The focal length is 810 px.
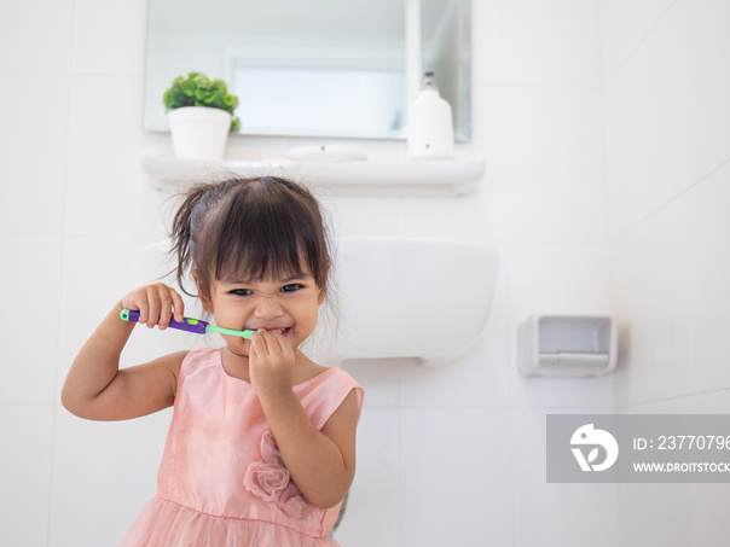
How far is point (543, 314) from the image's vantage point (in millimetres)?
1648

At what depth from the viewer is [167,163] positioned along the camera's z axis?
1.65 meters

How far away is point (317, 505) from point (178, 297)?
301mm

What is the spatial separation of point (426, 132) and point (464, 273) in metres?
0.45

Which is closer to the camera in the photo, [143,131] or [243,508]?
[243,508]

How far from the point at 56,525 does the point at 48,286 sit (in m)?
0.49

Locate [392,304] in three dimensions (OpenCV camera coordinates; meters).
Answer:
(0.05, 0.05, 1.38)

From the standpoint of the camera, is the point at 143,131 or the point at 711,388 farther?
the point at 143,131

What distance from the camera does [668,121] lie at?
147cm

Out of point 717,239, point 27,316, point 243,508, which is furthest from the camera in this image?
point 27,316

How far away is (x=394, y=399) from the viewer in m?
1.69

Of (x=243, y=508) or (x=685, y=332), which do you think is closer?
(x=243, y=508)

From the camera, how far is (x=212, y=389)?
1.05 metres

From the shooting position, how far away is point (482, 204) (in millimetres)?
1795

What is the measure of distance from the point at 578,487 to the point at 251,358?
1.03 metres

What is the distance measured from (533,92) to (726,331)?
0.82 meters

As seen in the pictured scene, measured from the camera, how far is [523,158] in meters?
1.83

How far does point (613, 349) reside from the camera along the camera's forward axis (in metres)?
1.64

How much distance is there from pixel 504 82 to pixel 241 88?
1.98 feet

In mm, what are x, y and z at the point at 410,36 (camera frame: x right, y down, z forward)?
(104, -546, 1859)

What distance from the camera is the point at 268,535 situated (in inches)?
37.7

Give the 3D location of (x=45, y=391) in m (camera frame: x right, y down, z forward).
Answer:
(-0.66, 0.24, 1.66)

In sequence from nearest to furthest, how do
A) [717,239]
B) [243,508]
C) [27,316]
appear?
[243,508] < [717,239] < [27,316]
